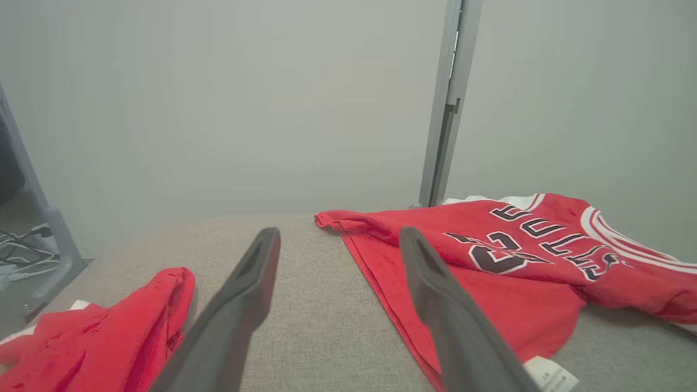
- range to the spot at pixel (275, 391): 19.5 cm
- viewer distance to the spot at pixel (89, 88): 63.5 cm
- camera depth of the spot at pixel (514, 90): 70.7 cm
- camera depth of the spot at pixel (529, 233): 34.2 cm
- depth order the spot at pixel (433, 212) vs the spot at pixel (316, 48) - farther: the spot at pixel (316, 48)
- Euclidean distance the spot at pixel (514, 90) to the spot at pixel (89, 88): 94.2 cm
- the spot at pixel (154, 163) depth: 71.1 cm
